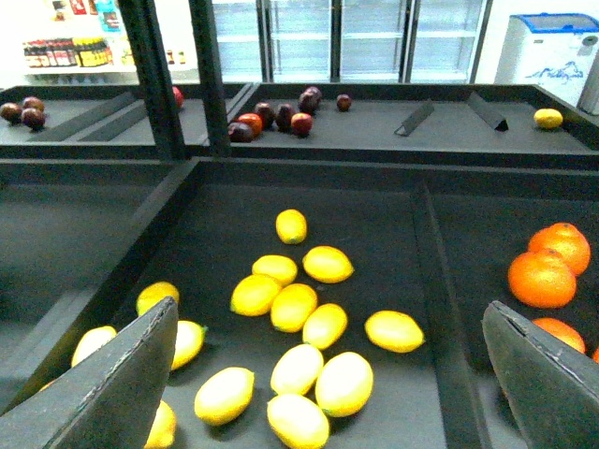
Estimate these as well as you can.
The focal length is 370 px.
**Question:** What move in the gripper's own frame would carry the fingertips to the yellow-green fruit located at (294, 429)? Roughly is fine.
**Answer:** Travel 1 centimetre to the left, 34 centimetres down and 17 centimetres forward.

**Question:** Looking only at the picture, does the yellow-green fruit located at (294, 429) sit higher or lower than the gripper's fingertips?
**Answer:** The yellow-green fruit located at (294, 429) is lower in the picture.

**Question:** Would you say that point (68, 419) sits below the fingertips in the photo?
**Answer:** Yes.

